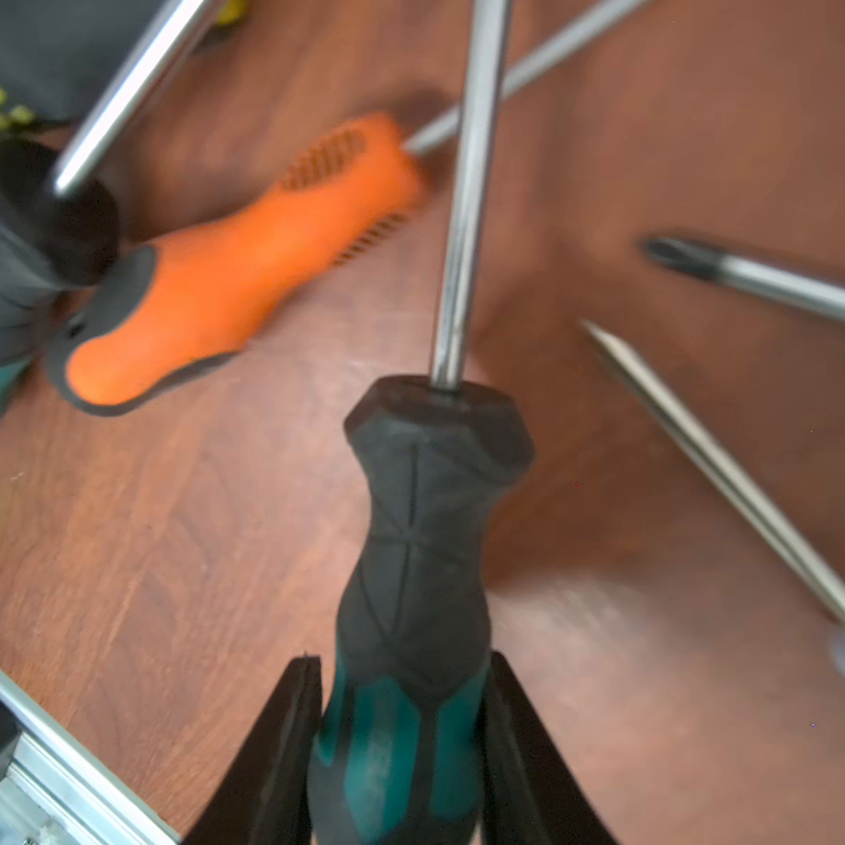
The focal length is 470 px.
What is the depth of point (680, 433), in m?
0.09
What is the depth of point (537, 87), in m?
0.07
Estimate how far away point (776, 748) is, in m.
0.10
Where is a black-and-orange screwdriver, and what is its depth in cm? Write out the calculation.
Location: (183, 301)
Edge pixels: (53, 382), (416, 163)
Apparent size = √((416 - 53)² + (382 - 163)²) = 424 px
Physical size ≈ 8.1 cm
Depth = focal length · physical size / apparent size = 470 · 8.1 / 424 = 9.0 cm
